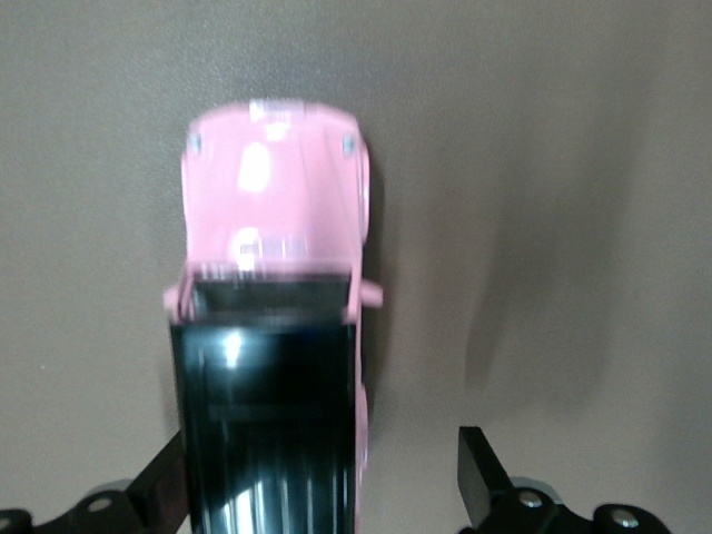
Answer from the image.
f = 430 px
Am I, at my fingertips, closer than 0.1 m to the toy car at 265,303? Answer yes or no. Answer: yes
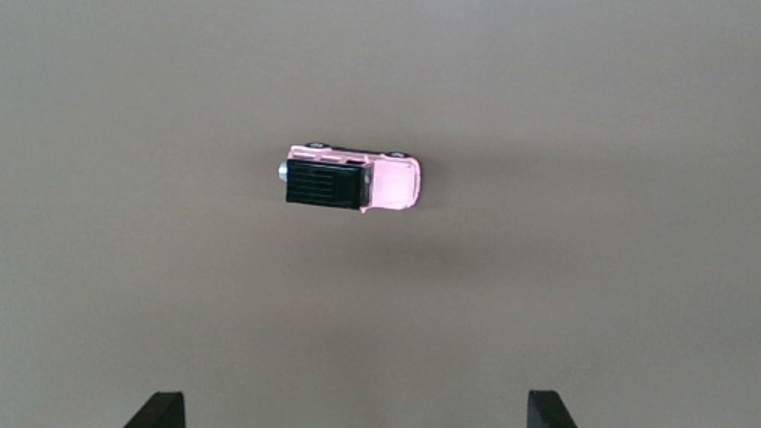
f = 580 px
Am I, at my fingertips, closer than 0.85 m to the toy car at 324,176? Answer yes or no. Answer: yes
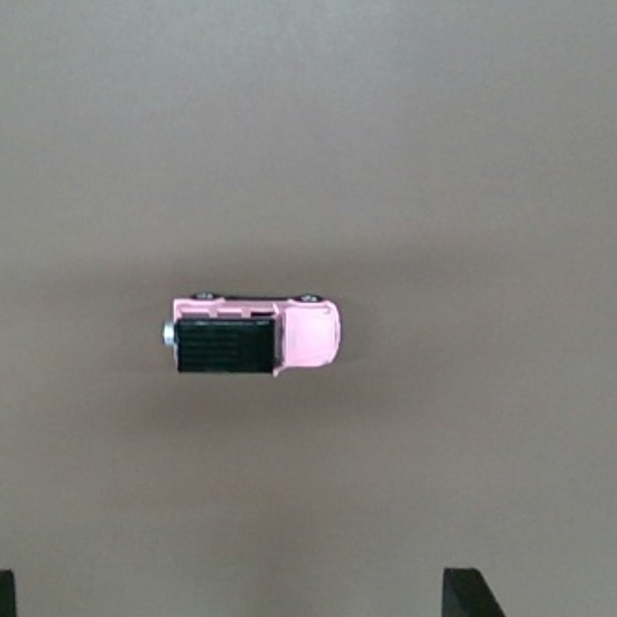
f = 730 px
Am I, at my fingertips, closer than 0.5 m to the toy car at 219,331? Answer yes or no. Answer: yes
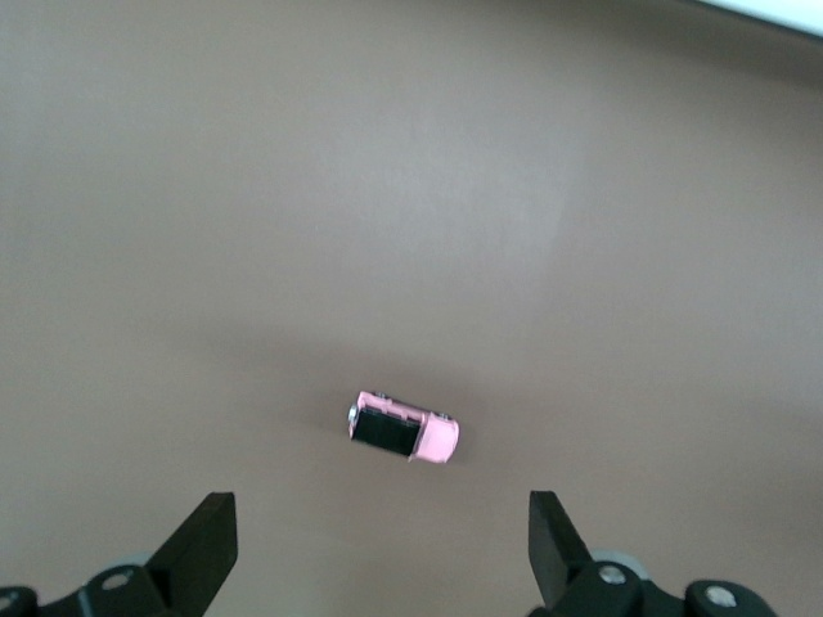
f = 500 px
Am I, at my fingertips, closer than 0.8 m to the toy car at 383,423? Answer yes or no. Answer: yes
